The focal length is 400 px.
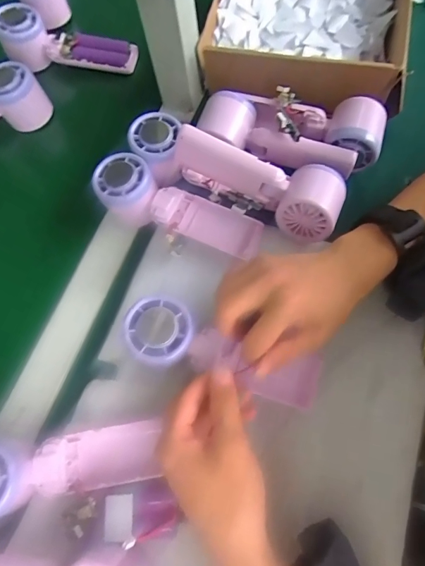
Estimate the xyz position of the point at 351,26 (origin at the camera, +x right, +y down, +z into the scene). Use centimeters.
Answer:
(16.2, -30.0, 45.3)

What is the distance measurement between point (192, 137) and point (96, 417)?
26.0cm

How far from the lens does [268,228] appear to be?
0.38 metres

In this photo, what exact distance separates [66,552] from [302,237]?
317 millimetres

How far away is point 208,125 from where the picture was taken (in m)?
0.44

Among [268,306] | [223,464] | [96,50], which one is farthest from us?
[96,50]

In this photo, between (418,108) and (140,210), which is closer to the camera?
(140,210)

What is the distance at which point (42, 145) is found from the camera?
49.9 centimetres

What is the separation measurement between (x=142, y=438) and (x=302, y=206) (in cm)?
23.9

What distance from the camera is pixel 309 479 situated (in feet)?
1.05

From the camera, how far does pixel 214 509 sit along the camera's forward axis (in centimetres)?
24.7

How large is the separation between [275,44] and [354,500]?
1.548 feet

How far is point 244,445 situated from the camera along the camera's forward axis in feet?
0.86

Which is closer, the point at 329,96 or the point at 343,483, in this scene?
the point at 343,483

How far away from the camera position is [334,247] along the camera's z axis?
33.1cm

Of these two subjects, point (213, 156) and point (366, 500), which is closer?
point (366, 500)

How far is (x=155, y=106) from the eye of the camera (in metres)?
0.51

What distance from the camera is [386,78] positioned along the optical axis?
38.8 centimetres

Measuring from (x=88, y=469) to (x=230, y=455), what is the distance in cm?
13.0

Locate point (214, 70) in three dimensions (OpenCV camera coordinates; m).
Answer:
(0.003, -0.233, 0.432)

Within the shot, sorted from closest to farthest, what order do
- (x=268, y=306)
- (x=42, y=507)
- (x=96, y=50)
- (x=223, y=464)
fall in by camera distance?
(x=223, y=464)
(x=268, y=306)
(x=42, y=507)
(x=96, y=50)

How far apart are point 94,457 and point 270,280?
0.20m

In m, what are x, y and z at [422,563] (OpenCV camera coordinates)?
(0.201, 0.267, 0.377)
